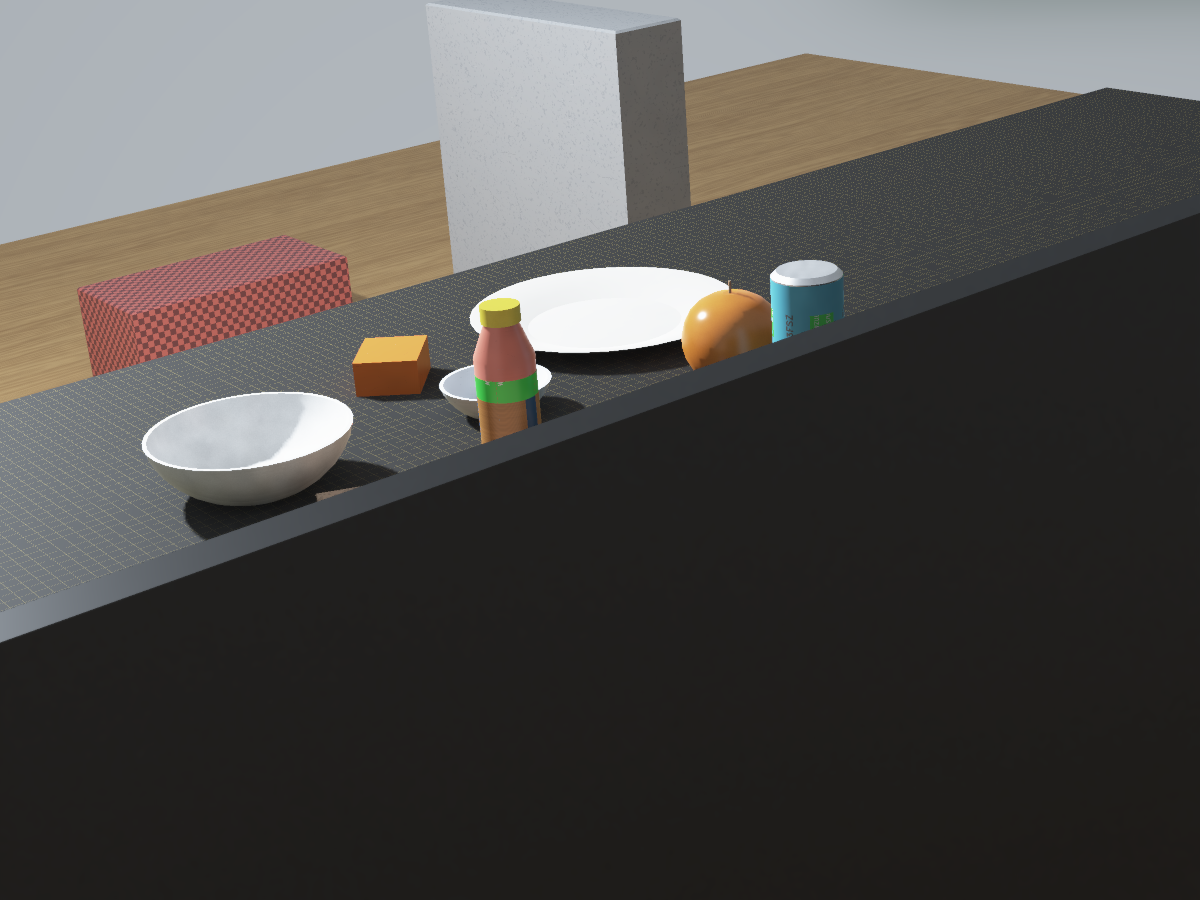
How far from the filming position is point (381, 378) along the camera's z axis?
1.579 metres

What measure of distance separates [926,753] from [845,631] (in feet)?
0.318

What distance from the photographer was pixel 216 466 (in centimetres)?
144.5

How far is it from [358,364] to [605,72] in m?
1.559

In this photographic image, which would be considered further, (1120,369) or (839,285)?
(839,285)

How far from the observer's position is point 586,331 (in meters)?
1.689

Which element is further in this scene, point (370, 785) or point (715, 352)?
point (715, 352)

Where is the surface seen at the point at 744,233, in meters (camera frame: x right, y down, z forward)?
(0.149, -0.224, 1.955)

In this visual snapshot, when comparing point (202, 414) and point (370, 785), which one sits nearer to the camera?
point (370, 785)

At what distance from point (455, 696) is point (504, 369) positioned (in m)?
0.697

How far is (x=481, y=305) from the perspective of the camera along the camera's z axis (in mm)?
1375

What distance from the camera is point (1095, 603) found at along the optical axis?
92.9cm

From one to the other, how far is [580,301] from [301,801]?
1.146 m

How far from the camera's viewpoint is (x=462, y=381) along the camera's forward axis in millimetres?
1548

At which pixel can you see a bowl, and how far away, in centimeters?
[248,444], 146.4 centimeters

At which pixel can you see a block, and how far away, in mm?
[391,366], 1574 mm

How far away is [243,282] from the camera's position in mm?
4370

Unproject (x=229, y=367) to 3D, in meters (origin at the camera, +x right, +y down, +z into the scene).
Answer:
(-0.329, -0.073, 1.680)

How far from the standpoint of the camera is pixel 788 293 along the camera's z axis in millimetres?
1363
